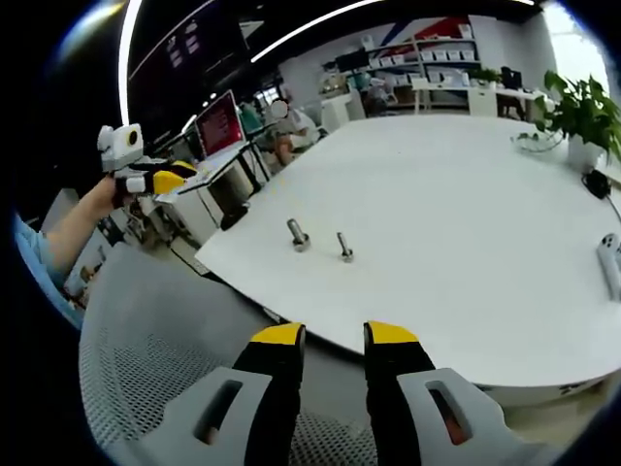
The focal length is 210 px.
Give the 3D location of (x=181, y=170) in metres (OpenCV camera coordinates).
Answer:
(-0.227, -0.100, 0.257)

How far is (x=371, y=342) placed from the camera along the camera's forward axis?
0.084 meters

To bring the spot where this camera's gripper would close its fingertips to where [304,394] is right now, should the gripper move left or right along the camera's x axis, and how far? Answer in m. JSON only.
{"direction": "left", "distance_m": 0.039}

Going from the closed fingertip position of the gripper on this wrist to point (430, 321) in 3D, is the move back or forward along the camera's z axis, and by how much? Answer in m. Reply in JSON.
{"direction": "forward", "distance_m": 0.101}

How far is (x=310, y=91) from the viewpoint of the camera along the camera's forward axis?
13.357ft

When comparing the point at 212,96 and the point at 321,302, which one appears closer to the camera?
the point at 321,302

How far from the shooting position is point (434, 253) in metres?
0.305

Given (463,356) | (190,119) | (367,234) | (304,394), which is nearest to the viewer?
(463,356)

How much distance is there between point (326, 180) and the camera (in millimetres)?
634

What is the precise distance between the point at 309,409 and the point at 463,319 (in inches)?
9.07

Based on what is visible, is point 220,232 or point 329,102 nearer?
point 220,232

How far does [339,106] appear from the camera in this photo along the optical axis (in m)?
3.094

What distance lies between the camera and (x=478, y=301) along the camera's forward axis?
21.6cm

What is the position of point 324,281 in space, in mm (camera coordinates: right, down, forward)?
(-1, 81, 344)

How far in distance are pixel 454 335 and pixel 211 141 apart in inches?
43.06

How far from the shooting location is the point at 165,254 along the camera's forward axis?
2772 mm

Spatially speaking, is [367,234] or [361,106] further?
[361,106]

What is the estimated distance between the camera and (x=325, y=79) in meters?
3.716

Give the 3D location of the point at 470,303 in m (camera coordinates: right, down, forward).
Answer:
(0.200, 0.096, 0.220)

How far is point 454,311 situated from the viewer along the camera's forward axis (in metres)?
0.223

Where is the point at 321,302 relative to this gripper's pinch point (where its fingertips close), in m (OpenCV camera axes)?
(-0.017, 0.054, 0.187)

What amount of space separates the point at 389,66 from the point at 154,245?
21.705 feet

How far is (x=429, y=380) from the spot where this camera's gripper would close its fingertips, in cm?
8.0

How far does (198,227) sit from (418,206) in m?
2.481

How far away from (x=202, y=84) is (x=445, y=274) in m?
5.540

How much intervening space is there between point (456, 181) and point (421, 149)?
0.783 feet

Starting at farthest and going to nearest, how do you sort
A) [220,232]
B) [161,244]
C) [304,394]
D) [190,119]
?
[190,119] > [161,244] > [220,232] > [304,394]
